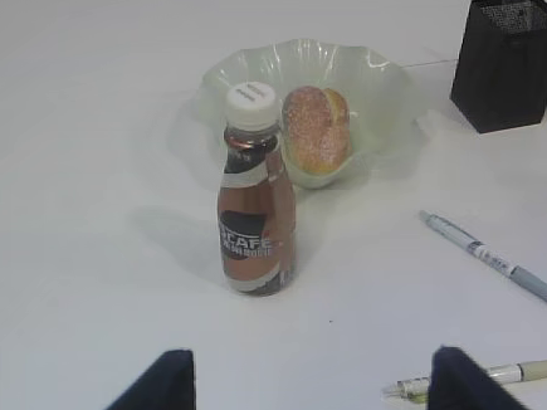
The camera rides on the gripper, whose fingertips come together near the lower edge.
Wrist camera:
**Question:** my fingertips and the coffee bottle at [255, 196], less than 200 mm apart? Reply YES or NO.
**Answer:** NO

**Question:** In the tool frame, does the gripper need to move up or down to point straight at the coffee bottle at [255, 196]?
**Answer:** down

